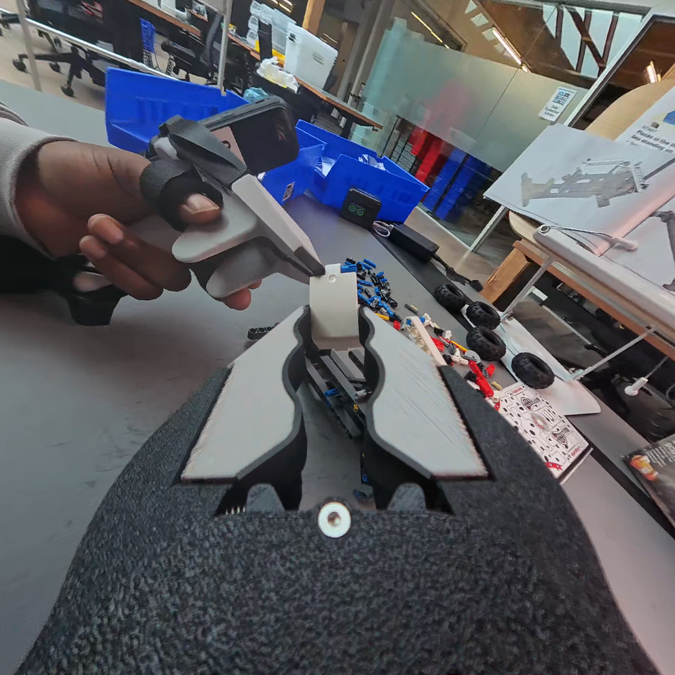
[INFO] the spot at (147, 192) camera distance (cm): 14.7
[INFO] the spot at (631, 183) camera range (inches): 13.5
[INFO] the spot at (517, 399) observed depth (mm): 364
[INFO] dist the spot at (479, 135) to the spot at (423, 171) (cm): 105.8
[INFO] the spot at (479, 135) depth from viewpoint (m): 3.848
